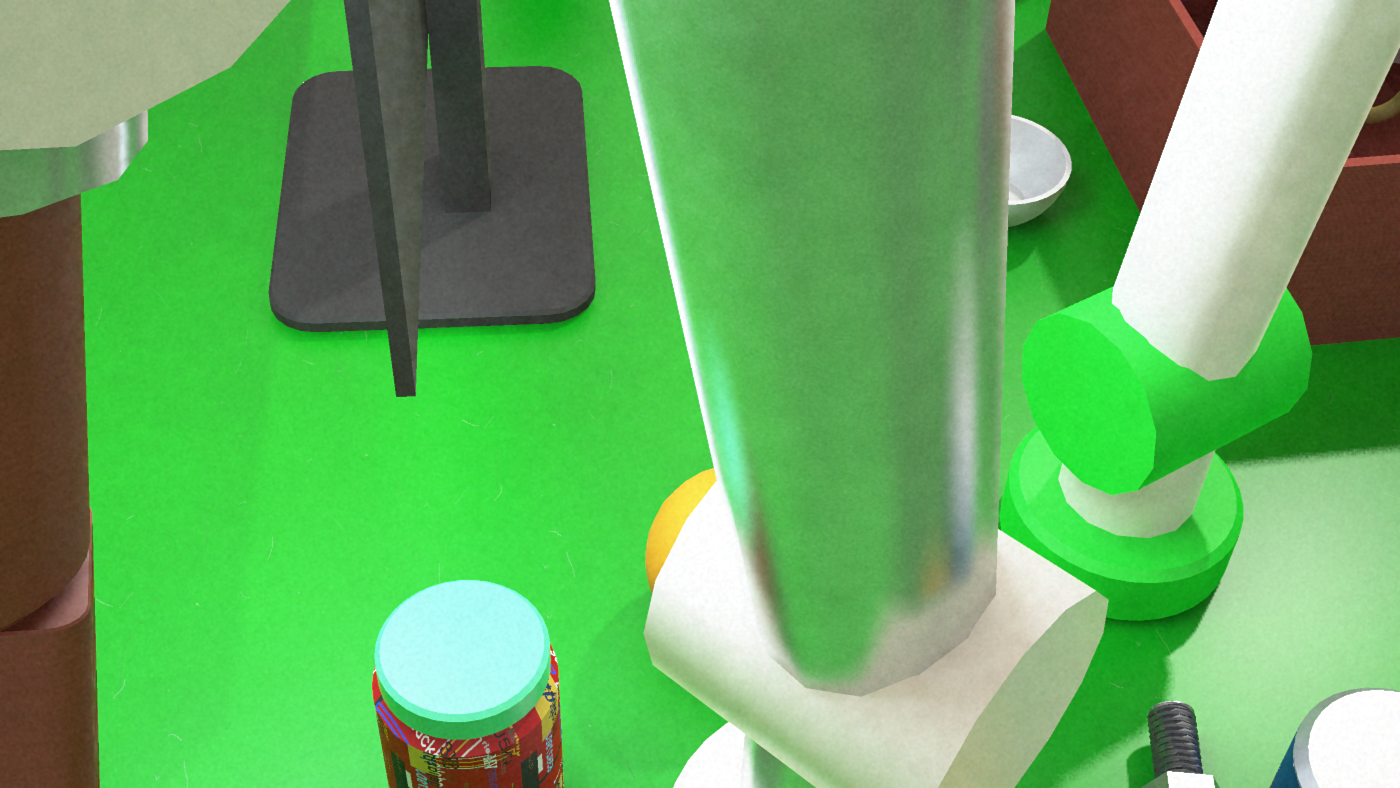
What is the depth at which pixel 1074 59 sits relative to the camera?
107.1cm

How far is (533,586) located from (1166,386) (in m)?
0.29

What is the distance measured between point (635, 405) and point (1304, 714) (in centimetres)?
34.2

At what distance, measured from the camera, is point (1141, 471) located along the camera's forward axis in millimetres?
710

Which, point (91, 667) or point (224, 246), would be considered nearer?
point (91, 667)

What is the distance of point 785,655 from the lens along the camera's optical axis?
524 millimetres

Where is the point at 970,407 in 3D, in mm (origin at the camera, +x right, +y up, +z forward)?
(64, -3, 415)

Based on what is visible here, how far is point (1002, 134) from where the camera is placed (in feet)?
1.16

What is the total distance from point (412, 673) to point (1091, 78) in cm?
61.2

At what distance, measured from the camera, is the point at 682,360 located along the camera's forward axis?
89.5 cm

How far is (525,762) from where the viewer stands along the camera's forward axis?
0.64 metres

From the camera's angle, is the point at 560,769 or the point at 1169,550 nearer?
the point at 560,769

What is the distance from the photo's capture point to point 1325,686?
2.511ft

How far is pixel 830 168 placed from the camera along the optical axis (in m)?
0.33

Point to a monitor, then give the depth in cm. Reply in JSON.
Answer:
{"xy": [474, 208], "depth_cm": 95.5}

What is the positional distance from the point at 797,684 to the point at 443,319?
0.42 m

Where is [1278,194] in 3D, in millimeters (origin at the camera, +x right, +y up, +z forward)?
(207, 71, 626)
